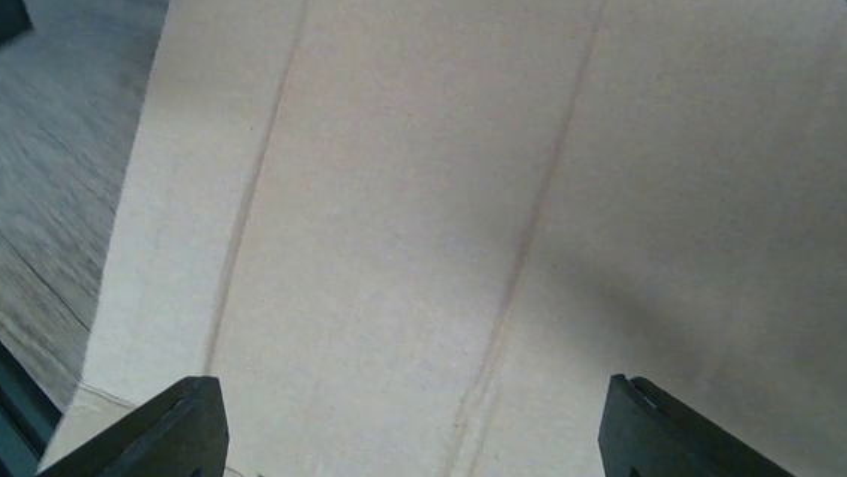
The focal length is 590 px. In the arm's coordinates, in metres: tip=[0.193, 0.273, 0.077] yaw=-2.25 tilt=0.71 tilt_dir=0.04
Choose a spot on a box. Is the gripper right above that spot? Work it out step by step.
Box: at (442, 190)
Where the gripper would land: (538, 351)
Offset right in the picture ~ -0.027 m
Offset up in the picture ~ 0.043 m
Picture right, in the arm's axes = (cos(yaw), sin(yaw)) = (cos(-2.25), sin(-2.25)) = (-0.628, -0.778)
Picture up, in the arm's axes = (-sin(yaw), cos(yaw)) = (0.778, -0.628)
Move = offset right * picture right + offset up * picture up = -0.027 * (-0.628, -0.778) + 0.043 * (0.778, -0.628) = (0.050, -0.006) m
Target = tip + move = (0.193, 0.273) + (0.050, -0.006) = (0.243, 0.267) m
Distance to move = sqrt(0.050**2 + (-0.006)**2) = 0.050 m
Lined up (within 0.02 m)? 0.050 >= 0.02, so no
